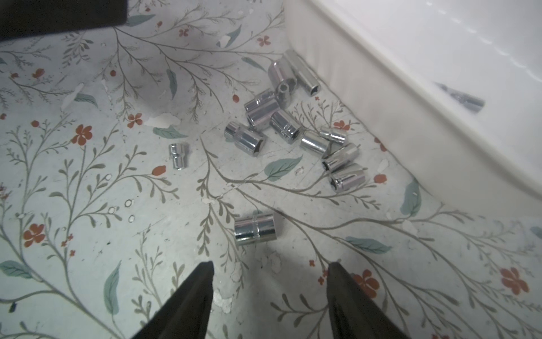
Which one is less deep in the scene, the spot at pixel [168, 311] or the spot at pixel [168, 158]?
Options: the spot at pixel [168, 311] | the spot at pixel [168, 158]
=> the spot at pixel [168, 311]
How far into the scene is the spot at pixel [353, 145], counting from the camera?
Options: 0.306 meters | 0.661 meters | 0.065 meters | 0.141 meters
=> 0.141 meters
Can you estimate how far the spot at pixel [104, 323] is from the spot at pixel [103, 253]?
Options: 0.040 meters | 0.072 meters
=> 0.040 meters
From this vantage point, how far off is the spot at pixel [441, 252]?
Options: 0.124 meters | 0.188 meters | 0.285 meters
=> 0.124 meters
